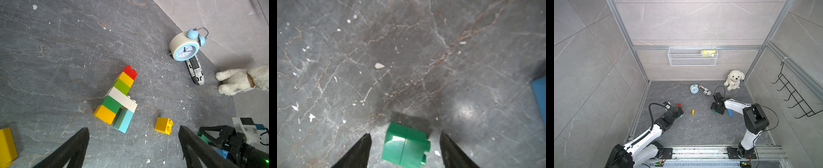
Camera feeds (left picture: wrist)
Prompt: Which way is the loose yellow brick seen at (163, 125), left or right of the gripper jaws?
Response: right

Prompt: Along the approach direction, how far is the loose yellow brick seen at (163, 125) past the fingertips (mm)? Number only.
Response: 95

